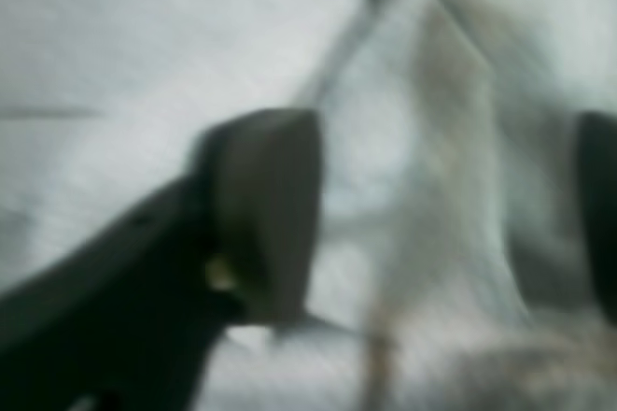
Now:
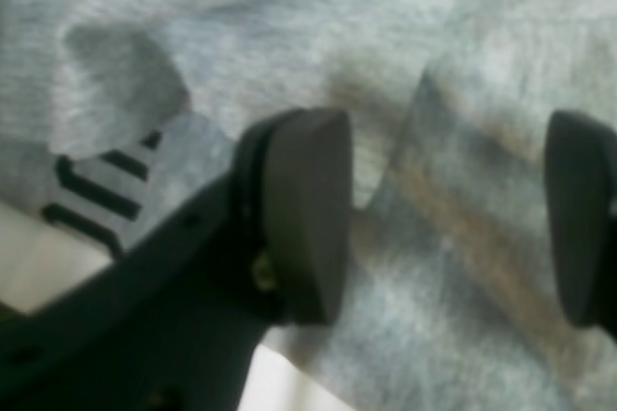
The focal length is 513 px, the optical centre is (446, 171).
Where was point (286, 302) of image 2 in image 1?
on the gripper
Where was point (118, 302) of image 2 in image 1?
on the gripper
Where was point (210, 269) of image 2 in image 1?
on the gripper
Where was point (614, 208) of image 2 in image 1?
on the gripper
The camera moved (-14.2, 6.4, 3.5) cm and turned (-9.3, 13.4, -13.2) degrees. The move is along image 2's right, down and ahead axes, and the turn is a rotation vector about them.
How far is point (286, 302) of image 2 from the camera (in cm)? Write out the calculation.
Same point in image 1: it moves with the camera, so can't triangulate
Depth ≈ 9.1 cm
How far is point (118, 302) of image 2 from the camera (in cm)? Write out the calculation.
Same point in image 1: it moves with the camera, so can't triangulate
Depth ≈ 6.0 cm
